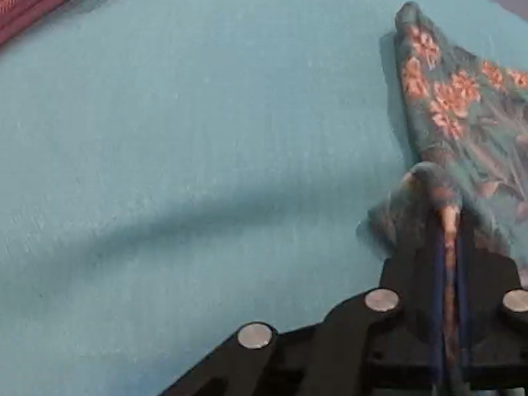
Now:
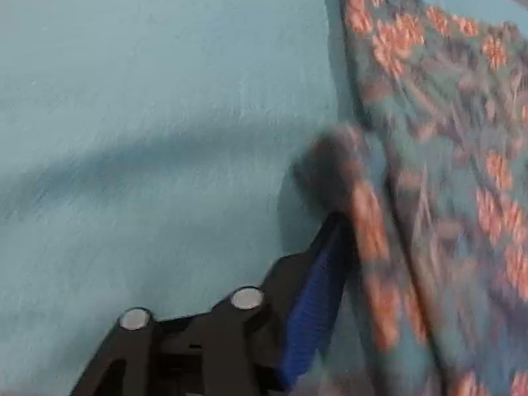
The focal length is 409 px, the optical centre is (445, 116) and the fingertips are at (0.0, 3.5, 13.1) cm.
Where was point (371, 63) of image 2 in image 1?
[430, 130]
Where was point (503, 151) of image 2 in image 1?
out of view
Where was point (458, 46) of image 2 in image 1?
[513, 100]
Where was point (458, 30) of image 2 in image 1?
[513, 84]
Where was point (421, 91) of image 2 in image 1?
[480, 149]
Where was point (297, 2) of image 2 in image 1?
[354, 63]
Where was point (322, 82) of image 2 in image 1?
[384, 146]
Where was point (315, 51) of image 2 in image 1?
[375, 114]
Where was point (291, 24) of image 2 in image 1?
[350, 87]
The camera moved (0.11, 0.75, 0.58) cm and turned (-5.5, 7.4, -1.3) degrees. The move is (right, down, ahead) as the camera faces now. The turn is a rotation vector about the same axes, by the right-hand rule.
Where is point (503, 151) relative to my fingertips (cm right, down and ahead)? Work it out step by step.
In image 1: out of view, so can't triangulate
Estimated depth ≈ 19.2 cm
Right of the camera = (x − centre x) × depth / focal length = (503 − 445) × 19.2 / 409 = 2.7 cm
Down from the camera = (y − centre y) × depth / focal length = (151 − 116) × 19.2 / 409 = 1.6 cm
From the fingertips = (right, down, depth) − fingertips = (2.7, 1.6, 19.2) − (0.0, 3.5, 13.1) = (2.7, -1.9, 6.1) cm
Between the fingers? no
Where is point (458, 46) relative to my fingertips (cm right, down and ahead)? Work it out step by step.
In image 1: (513, 100)
Lens distortion: small
Without the rotation = (513, 100) rotated by (5.5, -7.4, 1.3) degrees = (461, 62)
Parallax in y = 62 − 46 = 16 px
Pixels from centre = 62 − 116 = -54 px
Depth = (focal length × move down − pixels from centre × move ahead) / parallax = (409 × 0.75 − (-54) × 0.58) / 16 = (306.75 − (-31.32)) / 16 = 338.07 / 16 = 21.1 cm
Right of the camera = (x − centre x) × depth / focal length = (458 − 445) × 21.1 / 409 = 0.7 cm
Down from the camera = (y − centre y) × depth / focal length = (46 − 116) × 21.1 / 409 = -3.6 cm
From the fingertips = (right, down, depth) − fingertips = (0.7, -3.6, 21.1) − (0.0, 3.5, 13.1) = (0.7, -7.1, 8.0) cm
Between the fingers? no
